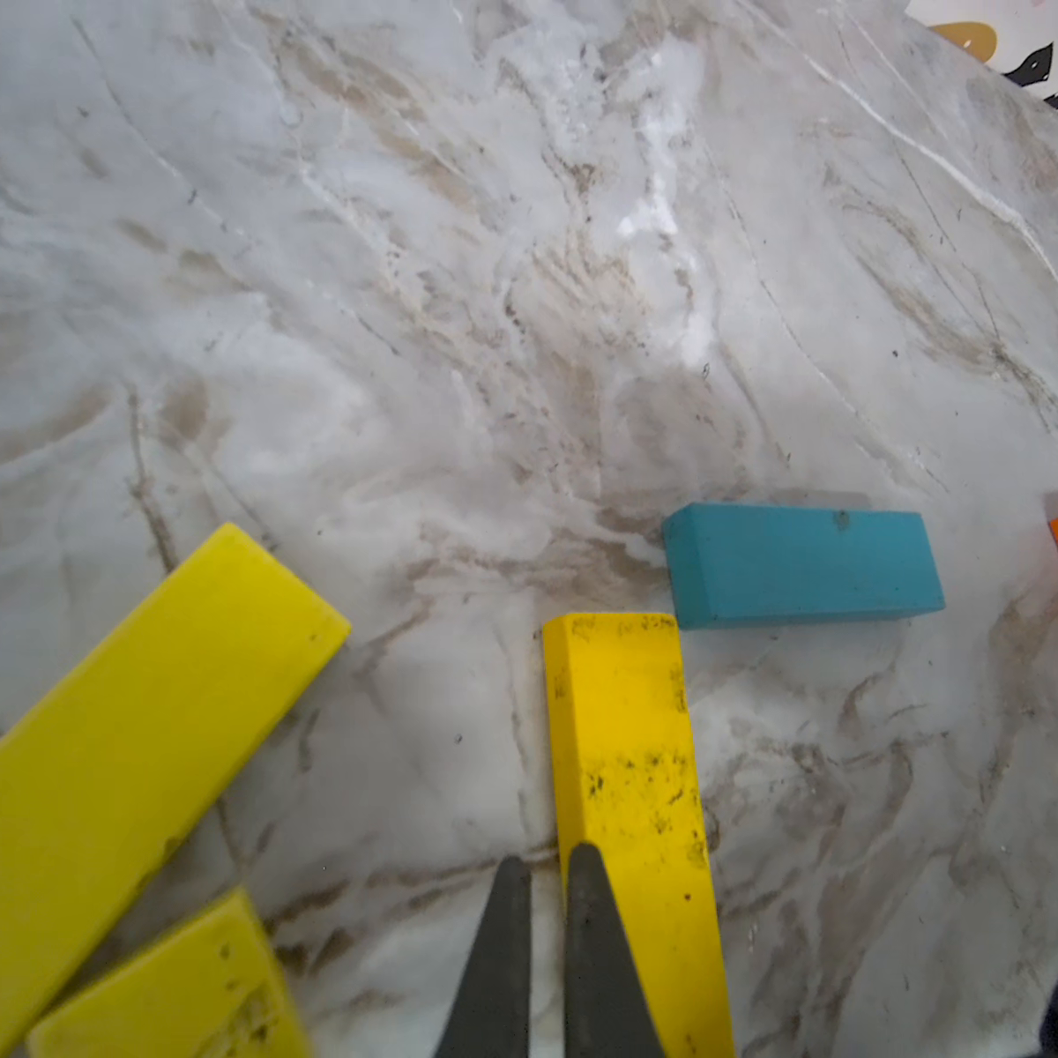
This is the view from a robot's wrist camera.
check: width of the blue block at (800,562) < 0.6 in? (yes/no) no
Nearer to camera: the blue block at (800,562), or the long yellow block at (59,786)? the long yellow block
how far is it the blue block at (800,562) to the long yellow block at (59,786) 16.4 cm
